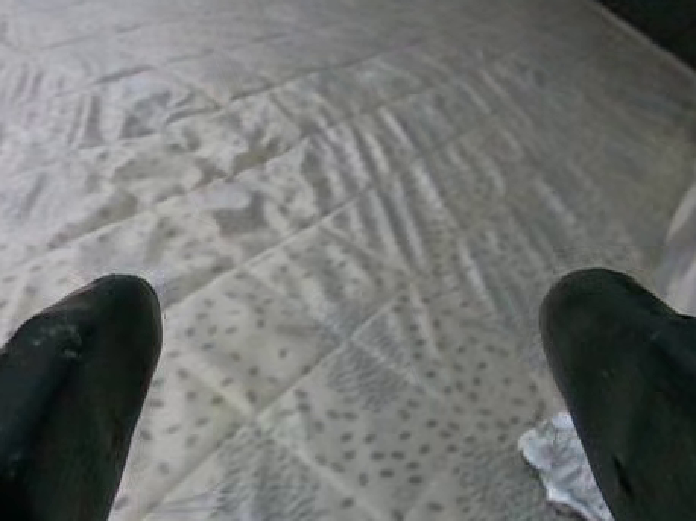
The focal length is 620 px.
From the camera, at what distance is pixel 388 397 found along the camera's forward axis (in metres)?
0.389

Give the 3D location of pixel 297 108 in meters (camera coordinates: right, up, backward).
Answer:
(-0.056, 0.164, -0.668)

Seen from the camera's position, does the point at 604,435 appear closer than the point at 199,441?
Yes

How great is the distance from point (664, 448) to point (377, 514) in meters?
0.281

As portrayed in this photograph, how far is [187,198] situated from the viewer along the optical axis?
49.8cm

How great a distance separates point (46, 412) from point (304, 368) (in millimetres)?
335

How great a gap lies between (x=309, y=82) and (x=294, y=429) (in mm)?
484

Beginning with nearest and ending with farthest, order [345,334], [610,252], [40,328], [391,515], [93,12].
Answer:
1. [40,328]
2. [391,515]
3. [345,334]
4. [610,252]
5. [93,12]

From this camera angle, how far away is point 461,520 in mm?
337

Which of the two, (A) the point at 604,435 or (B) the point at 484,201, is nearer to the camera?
(A) the point at 604,435

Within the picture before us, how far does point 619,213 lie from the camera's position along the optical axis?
67.1cm

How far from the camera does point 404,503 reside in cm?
33.5

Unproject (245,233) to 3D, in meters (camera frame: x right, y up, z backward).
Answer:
(-0.081, 0.021, -0.482)

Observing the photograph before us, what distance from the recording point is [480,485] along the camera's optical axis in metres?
0.358

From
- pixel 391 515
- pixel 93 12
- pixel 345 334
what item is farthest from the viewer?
pixel 93 12

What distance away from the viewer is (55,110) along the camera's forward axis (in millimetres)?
550

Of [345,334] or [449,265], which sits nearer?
[345,334]

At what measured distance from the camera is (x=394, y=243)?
0.520 metres

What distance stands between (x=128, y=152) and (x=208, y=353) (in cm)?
23.5

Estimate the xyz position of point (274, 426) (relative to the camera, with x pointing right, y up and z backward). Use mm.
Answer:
(-43, -96, -352)

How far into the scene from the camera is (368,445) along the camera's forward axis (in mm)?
357

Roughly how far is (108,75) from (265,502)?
0.488 metres

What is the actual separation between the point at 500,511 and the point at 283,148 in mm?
382
